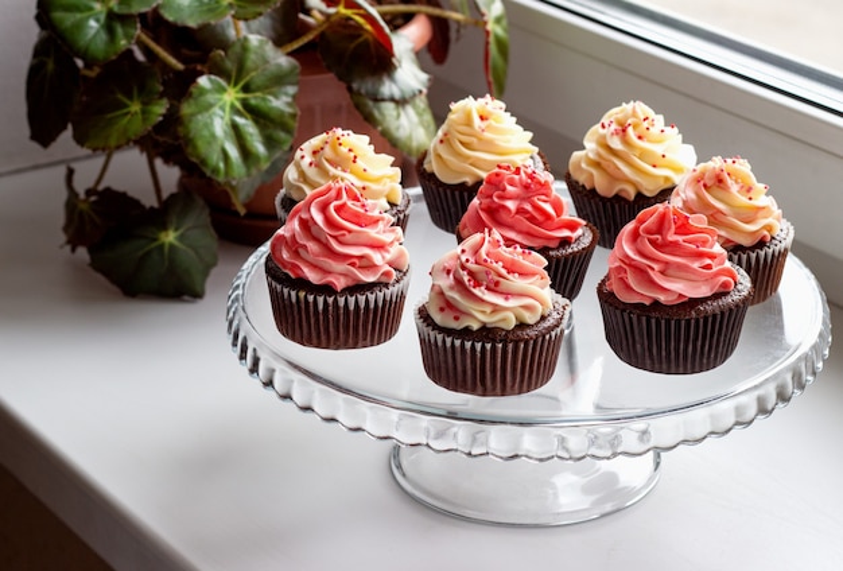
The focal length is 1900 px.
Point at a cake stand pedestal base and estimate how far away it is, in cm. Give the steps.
Location: (523, 485)
Edge pixels: (396, 480), (652, 488)
Apparent span = sqrt((652 - 396)^2 + (488 - 480)^2) = 256 px
True span ≈ 12.1 cm
Distance from the camera = focal length * true span / apparent span = 1900 * 12.1 / 256 = 89.8 cm
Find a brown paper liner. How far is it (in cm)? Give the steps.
Location: (676, 329)
Edge pixels: (606, 336), (742, 323)
Apparent span = sqrt((742 - 606)^2 + (336 - 323)^2) = 137 px
True span ≈ 6.4 cm
Distance from the camera = focal length * true span / apparent span = 1900 * 6.4 / 137 = 88.8 cm
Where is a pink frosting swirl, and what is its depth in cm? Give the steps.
Location: (340, 240)
Edge pixels: (276, 232), (406, 248)
Apparent span = sqrt((406 - 276)^2 + (248 - 232)^2) = 131 px
True span ≈ 6.2 cm
Distance from the camera = focal length * true span / apparent span = 1900 * 6.2 / 131 = 89.9 cm
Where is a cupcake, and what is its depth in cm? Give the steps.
Location: (672, 294)
Edge pixels: (655, 205), (687, 372)
Apparent span = sqrt((687 - 655)^2 + (372 - 205)^2) = 170 px
True span ≈ 7.9 cm
Distance from the camera = focal length * true span / apparent span = 1900 * 7.9 / 170 = 88.3 cm
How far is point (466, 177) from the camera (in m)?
1.009
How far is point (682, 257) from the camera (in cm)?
88.2
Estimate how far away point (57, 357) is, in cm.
100.3
